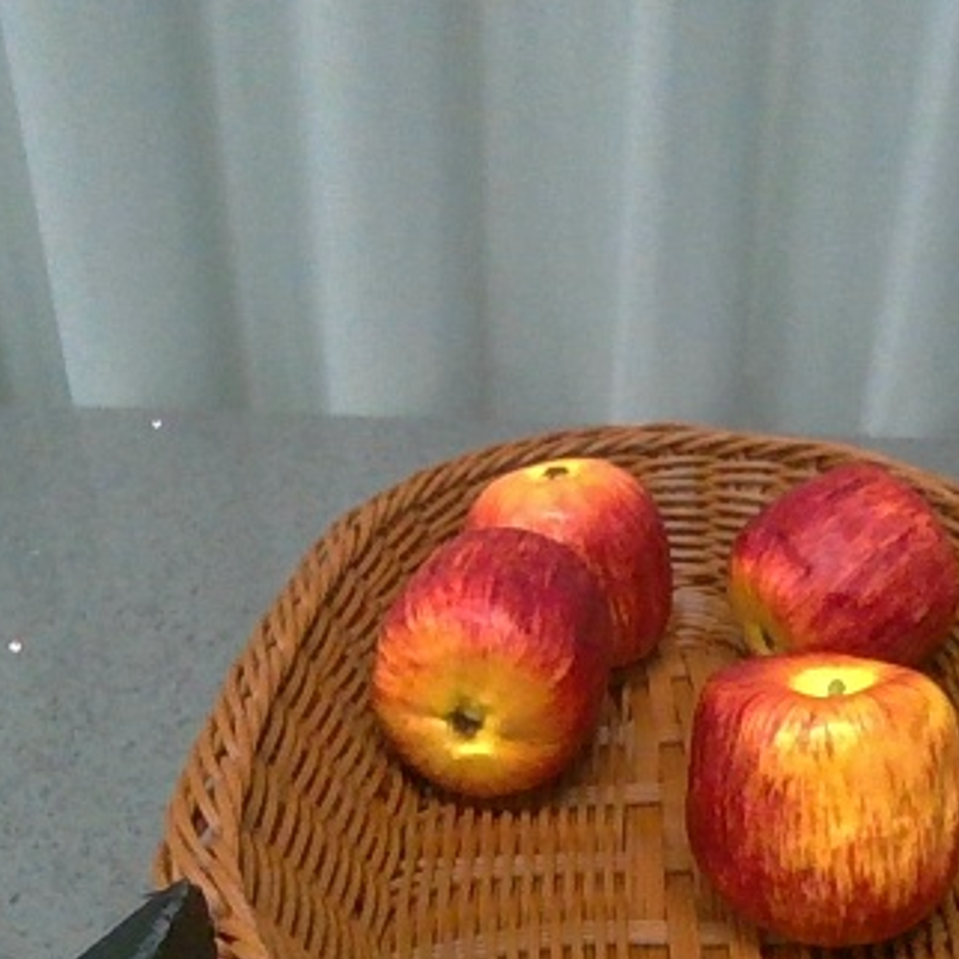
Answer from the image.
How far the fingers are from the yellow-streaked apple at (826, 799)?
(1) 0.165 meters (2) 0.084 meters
1
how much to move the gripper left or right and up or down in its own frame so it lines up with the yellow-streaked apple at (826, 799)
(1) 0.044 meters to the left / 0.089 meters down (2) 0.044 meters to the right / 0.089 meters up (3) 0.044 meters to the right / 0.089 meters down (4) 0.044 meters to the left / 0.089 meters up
3
